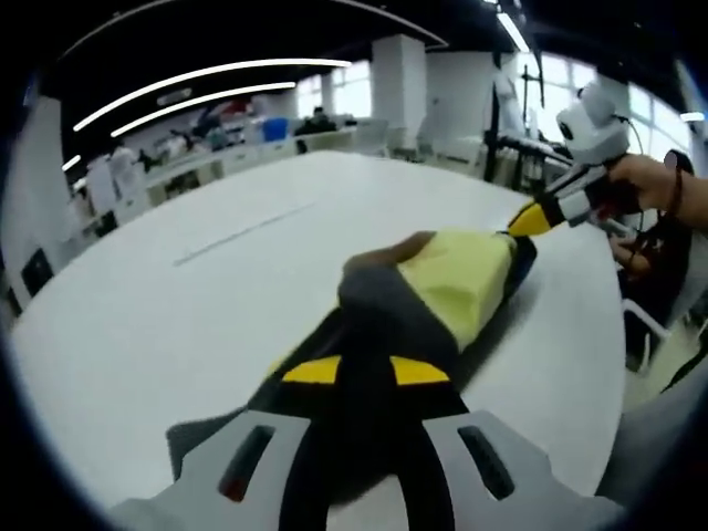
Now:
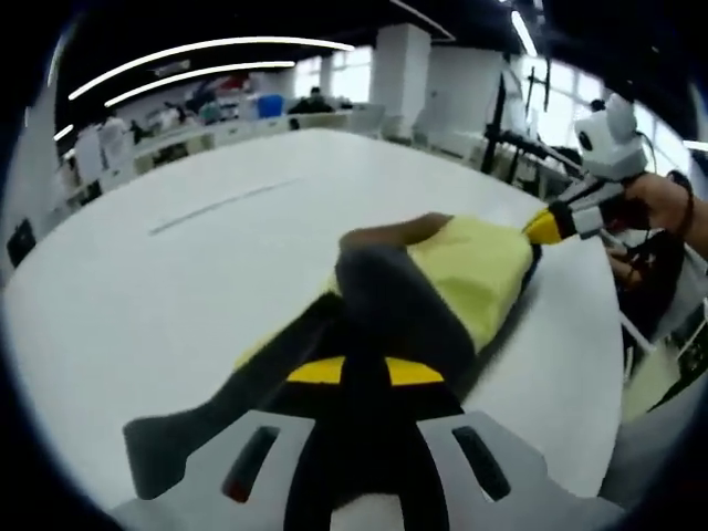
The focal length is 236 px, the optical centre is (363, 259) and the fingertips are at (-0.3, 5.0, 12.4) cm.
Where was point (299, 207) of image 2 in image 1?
[310, 234]
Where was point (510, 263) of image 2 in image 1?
[487, 266]
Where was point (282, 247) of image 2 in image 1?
[296, 272]
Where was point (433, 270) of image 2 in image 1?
[419, 282]
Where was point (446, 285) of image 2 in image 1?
[431, 294]
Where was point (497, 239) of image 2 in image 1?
[474, 246]
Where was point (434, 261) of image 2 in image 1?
[420, 274]
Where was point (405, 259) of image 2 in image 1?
[394, 276]
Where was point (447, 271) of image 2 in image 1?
[431, 281]
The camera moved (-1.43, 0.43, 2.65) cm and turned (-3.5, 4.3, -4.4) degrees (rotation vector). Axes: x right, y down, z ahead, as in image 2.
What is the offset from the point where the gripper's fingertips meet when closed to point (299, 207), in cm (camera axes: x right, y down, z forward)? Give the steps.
In image 1: (310, 234)
Lens distortion: small
With the camera's turn undone = (310, 234) rotated by (3.5, -4.3, 4.4) degrees = (293, 214)
Disparity in y = 214 − 207 = 7 px, too small to triangulate
Depth by eye ≈ 30.8 cm
Right of the camera ≈ -8.7 cm
Down from the camera ≈ -7.0 cm
From the fingertips = (right, down, depth) − fingertips = (-8.7, -7.0, 30.8) − (-0.3, 5.0, 12.4) = (-8.4, -12.0, 18.4) cm
Would the fingertips close on that exact spot? no
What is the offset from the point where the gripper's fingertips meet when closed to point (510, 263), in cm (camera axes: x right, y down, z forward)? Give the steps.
In image 1: (487, 266)
Lens distortion: too large to triangulate
Depth by eye ≈ 13.6 cm
Right of the camera ≈ 9.9 cm
Down from the camera ≈ 0.3 cm
From the fingertips = (right, down, depth) − fingertips = (9.9, 0.3, 13.6) − (-0.3, 5.0, 12.4) = (10.2, -4.7, 1.2) cm
Would the fingertips close on that exact spot? no
